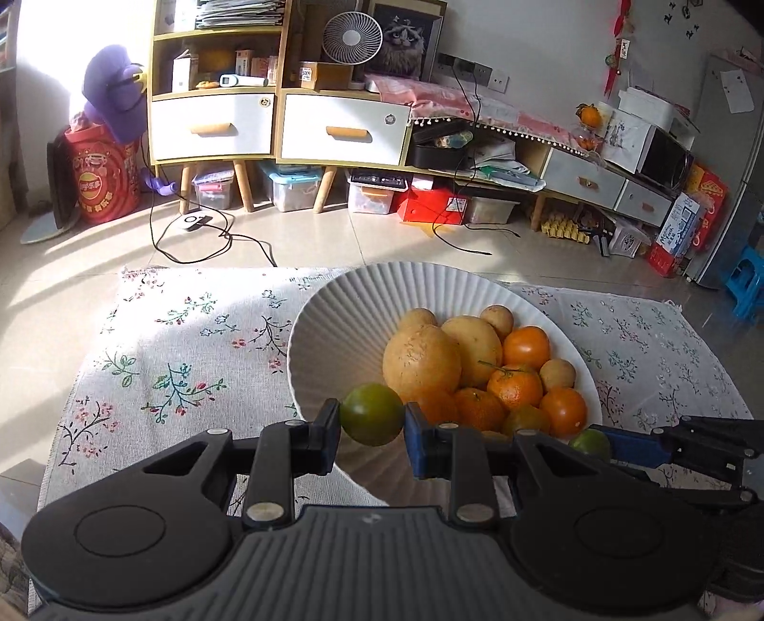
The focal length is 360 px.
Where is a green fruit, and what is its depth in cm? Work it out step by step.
Location: (371, 413)
Endpoints: (372, 382), (372, 446)
Apparent size = 446 - 382 = 64 px
Actual size: about 2.6 cm
Depth = focal length * actual size / apparent size = 360 * 2.6 / 64 = 14.6 cm
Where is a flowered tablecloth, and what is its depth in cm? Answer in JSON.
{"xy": [191, 363], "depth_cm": 21.4}
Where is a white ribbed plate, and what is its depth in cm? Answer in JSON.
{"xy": [343, 324], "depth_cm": 23.0}
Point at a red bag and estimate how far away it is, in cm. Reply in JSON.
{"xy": [100, 181], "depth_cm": 81.5}
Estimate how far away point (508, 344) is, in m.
0.234
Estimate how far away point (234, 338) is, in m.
0.237
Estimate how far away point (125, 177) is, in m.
0.882
